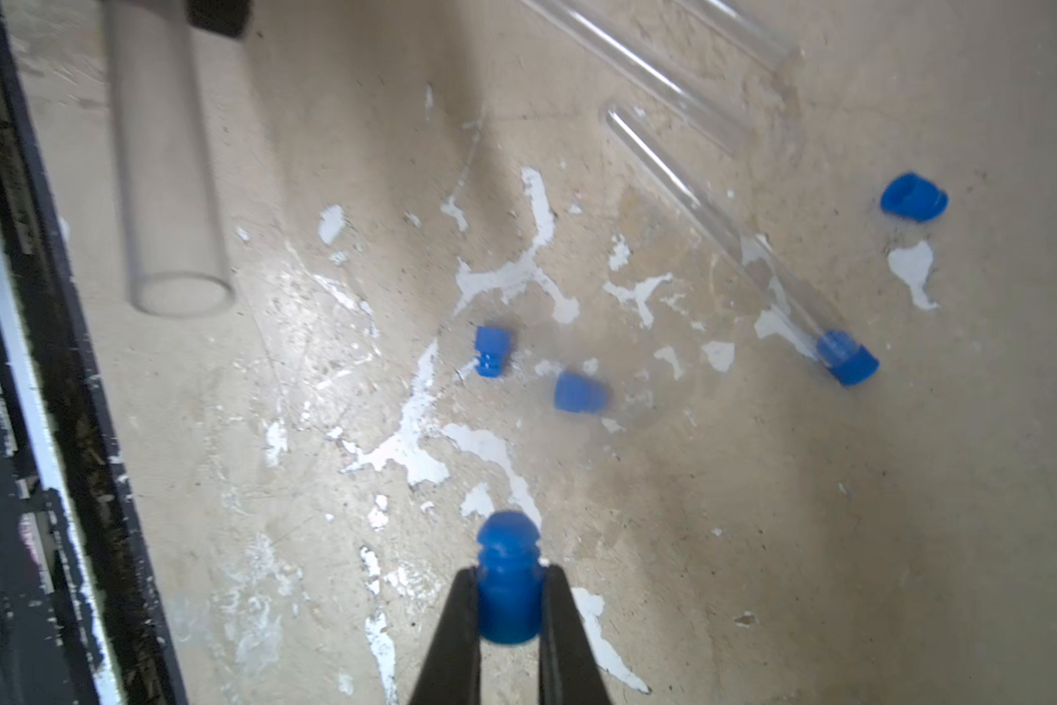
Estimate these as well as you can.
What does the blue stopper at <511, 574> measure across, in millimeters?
14 mm
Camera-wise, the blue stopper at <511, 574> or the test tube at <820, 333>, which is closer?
The blue stopper
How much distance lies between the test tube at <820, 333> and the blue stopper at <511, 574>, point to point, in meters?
0.185 m
